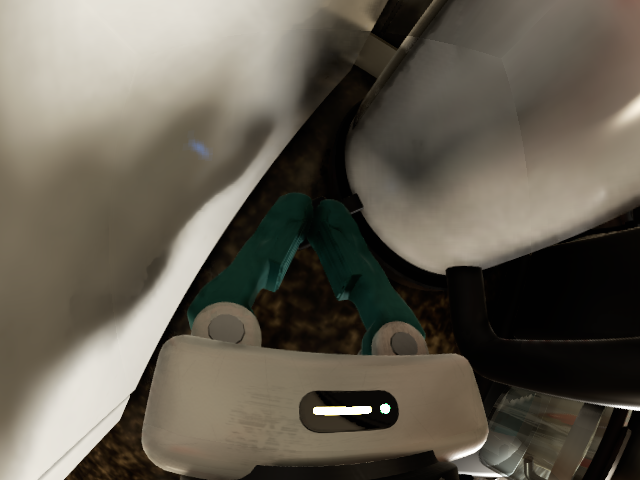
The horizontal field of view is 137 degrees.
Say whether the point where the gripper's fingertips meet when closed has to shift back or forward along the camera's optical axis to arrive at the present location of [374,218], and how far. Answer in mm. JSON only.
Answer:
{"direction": "forward", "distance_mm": 35}

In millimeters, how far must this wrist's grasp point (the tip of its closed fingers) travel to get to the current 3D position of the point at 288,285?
77

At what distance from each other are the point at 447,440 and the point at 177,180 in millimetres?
91

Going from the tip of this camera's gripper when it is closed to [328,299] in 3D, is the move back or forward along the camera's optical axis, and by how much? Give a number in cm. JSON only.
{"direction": "forward", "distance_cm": 6.6}

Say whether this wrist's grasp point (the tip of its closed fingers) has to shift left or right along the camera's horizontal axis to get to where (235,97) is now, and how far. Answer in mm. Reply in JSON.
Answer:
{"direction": "left", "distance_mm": 20}

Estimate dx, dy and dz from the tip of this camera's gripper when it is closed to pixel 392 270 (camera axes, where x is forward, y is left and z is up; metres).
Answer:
(0.053, -0.053, -0.032)

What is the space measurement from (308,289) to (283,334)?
3.6 cm

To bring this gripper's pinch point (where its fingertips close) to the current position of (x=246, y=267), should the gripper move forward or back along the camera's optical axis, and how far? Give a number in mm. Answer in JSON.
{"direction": "back", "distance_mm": 41}

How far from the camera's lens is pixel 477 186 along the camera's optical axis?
8.6cm

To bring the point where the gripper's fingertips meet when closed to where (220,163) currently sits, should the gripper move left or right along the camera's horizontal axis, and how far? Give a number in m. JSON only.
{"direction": "left", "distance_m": 0.031}

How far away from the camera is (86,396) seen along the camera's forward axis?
0.197 feet

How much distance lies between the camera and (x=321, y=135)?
8.21 inches

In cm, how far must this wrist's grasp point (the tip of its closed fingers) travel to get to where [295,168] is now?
8.8

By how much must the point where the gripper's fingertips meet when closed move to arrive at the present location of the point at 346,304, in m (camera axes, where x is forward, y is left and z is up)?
(0.069, -0.024, -0.058)

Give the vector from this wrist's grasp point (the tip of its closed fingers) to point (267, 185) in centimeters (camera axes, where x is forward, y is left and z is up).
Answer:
(6.9, 3.4, 2.8)

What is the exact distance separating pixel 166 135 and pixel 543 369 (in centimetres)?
13.9

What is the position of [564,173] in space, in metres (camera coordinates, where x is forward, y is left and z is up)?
(0.056, -0.075, 0.020)

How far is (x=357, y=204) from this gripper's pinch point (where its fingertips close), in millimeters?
50

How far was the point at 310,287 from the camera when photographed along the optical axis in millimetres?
187

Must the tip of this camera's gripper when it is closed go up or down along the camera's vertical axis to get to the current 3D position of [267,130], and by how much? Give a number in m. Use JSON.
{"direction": "up", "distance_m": 0.040}
